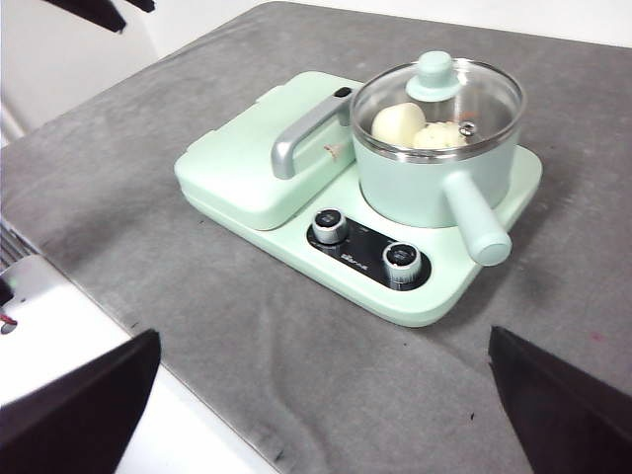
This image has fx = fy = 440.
what depth is the spot at pixel (218, 47) at
Options: 2.137m | 1.427m | 0.952m | 0.635m
Answer: 0.952m
Answer this for the image: the spot at pixel (235, 26) closer to the camera than the spot at pixel (491, 58)?
Options: No | Yes
Answer: No
How far away does the spot at pixel (202, 312) sit from the point where this was shot?
Options: 0.275m | 0.160m | 0.473m | 0.814m
Answer: 0.473m
If I'm looking through this camera, how far away is the spot at pixel (77, 255)?
Options: 0.377m | 0.851m | 0.567m
Answer: 0.567m
Checking: how far is the spot at pixel (99, 412) from my camera right now?
Options: 0.063m | 0.095m
Answer: 0.095m
The spot at pixel (231, 206) — depth?
Options: 0.801m | 0.271m | 0.158m | 0.466m
Answer: 0.466m
